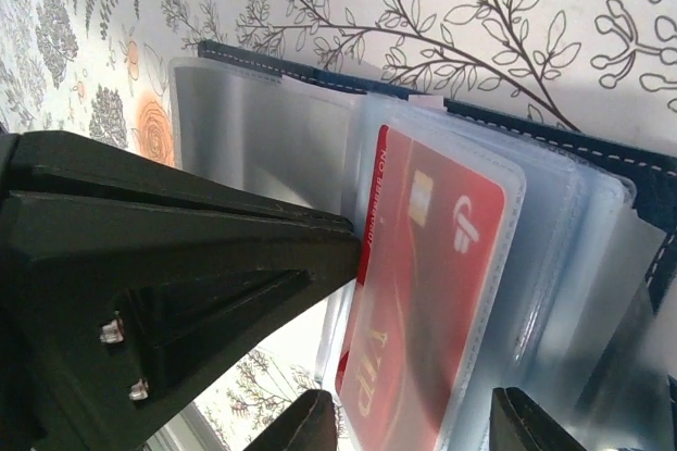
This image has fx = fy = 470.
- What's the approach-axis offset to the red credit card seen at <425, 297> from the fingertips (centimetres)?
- 2.2 cm from the fingertips.
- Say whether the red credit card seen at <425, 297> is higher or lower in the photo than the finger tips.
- The red credit card seen at <425, 297> is higher in the photo.
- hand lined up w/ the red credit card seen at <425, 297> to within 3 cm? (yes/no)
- Yes.
